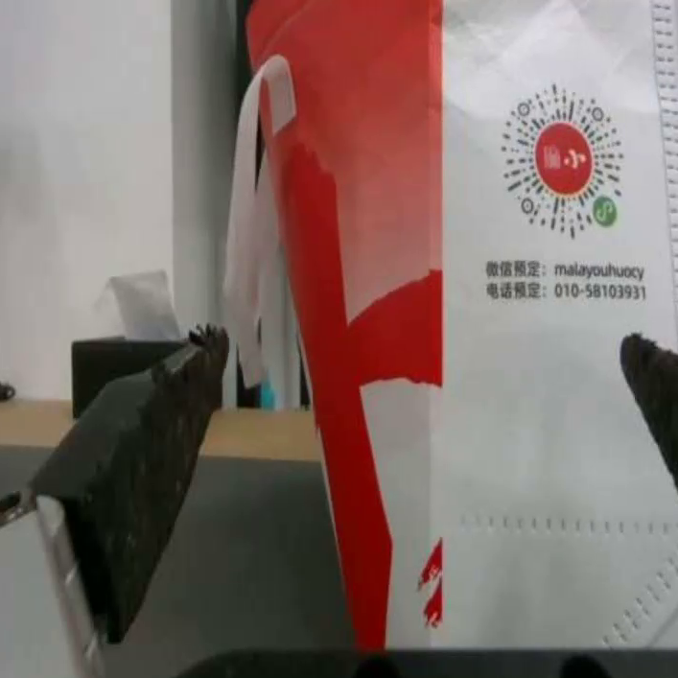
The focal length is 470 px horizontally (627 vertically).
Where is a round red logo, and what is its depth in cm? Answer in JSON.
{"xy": [562, 147], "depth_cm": 18.0}
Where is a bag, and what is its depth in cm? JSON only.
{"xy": [476, 169], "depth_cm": 17.9}
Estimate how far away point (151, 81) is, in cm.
84.5
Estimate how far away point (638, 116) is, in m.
0.18
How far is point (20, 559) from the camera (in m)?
0.06
